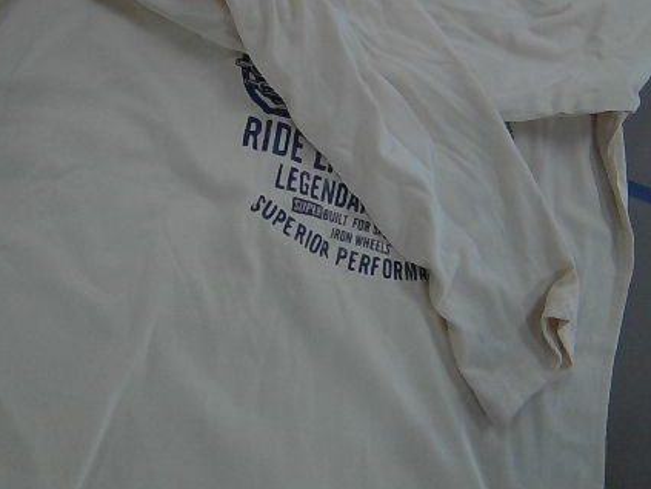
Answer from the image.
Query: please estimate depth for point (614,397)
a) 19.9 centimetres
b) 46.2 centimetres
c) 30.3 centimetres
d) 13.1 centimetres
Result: b)
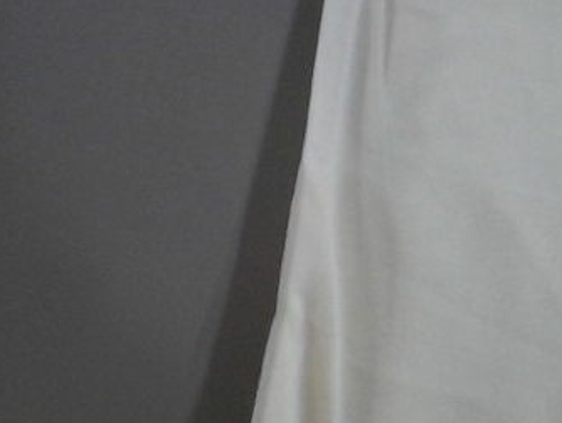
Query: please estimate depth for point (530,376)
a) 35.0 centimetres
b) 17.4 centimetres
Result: b)
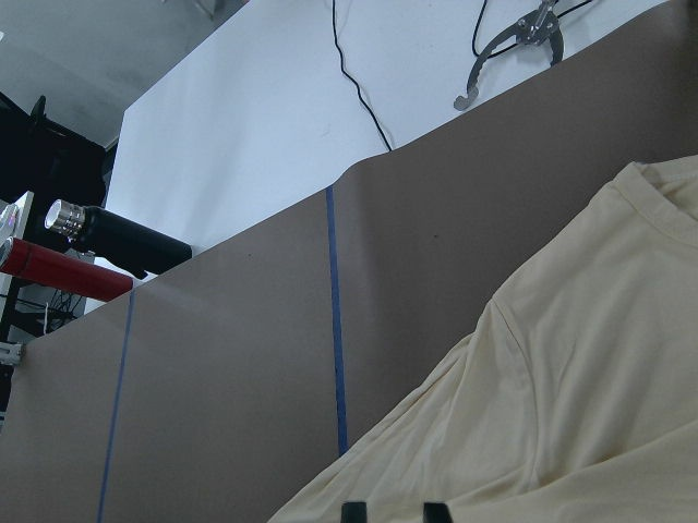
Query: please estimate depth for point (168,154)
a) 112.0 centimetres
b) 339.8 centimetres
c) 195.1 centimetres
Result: a)
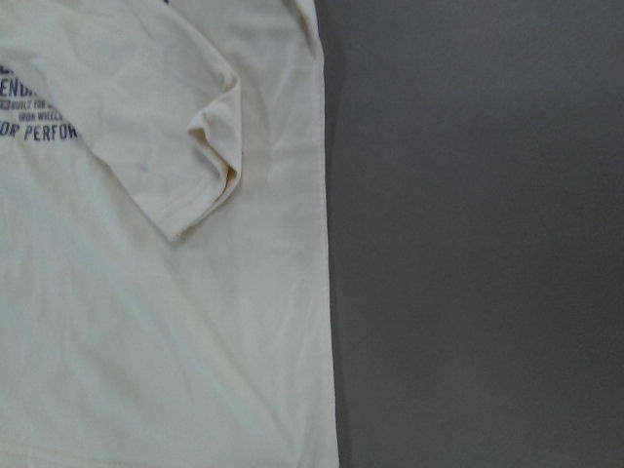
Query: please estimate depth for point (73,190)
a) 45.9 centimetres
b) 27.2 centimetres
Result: b)
